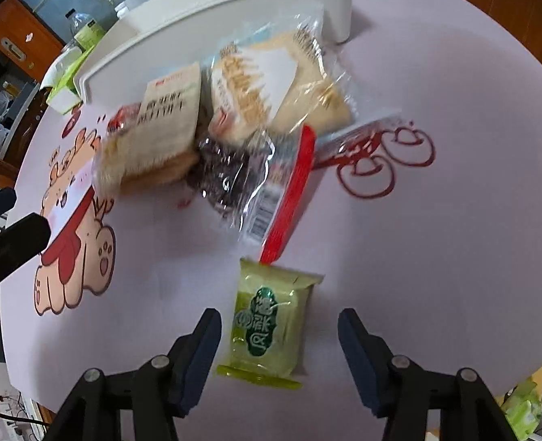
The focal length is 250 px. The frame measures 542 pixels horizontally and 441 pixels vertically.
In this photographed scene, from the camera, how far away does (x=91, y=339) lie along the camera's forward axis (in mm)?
166

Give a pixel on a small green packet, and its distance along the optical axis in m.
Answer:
(268, 322), 0.123 m

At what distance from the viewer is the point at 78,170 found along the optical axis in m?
0.251

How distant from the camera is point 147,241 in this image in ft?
0.589

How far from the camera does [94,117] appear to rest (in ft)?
0.948

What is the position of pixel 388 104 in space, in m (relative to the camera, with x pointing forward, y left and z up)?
(0.171, -0.094, 0.098)

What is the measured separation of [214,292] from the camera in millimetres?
153

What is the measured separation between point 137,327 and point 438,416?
225mm

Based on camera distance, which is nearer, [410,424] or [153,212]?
[410,424]

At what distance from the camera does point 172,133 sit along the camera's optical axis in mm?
155

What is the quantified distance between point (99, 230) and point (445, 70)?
15.09 inches

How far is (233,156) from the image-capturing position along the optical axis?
0.147m

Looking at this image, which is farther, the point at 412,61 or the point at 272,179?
the point at 412,61

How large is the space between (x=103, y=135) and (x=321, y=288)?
31.7 cm

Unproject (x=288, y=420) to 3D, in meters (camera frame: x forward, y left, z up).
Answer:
(0.114, -0.010, -0.121)

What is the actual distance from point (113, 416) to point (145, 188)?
0.139m

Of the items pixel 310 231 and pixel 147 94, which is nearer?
pixel 310 231

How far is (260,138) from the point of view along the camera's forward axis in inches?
5.94
